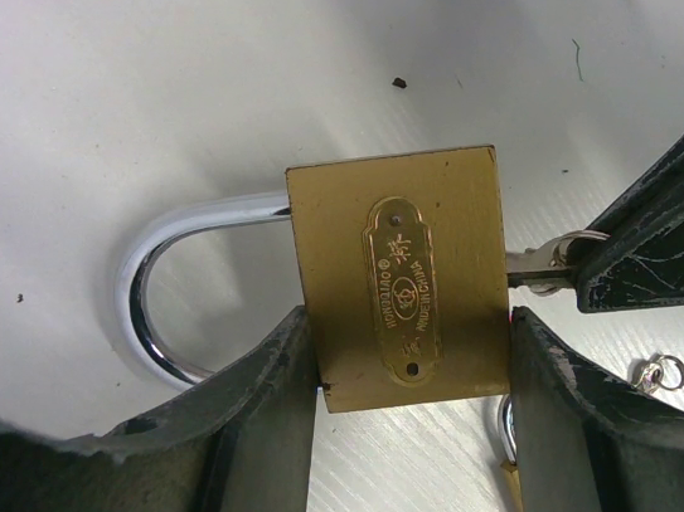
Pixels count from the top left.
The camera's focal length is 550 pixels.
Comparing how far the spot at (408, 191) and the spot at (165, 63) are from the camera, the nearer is the spot at (408, 191).
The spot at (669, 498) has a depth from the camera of 0.05 meters.
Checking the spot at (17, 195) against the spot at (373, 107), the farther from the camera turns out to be the spot at (373, 107).
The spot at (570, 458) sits 0.08 meters from the camera.
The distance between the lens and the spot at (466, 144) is 0.19 meters.
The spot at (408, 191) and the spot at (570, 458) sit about 0.07 meters from each other.
